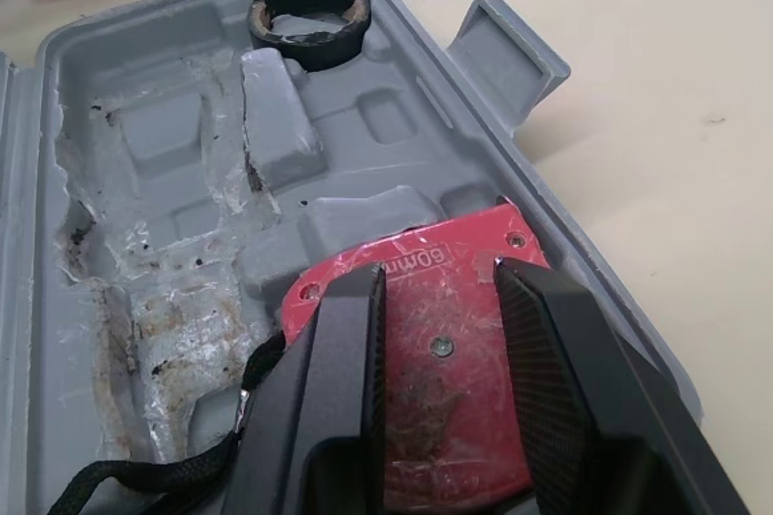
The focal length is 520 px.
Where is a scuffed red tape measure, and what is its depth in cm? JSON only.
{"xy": [457, 461], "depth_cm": 9.1}
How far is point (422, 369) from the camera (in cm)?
9.8
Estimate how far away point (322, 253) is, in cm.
12.7
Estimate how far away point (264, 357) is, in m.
0.115
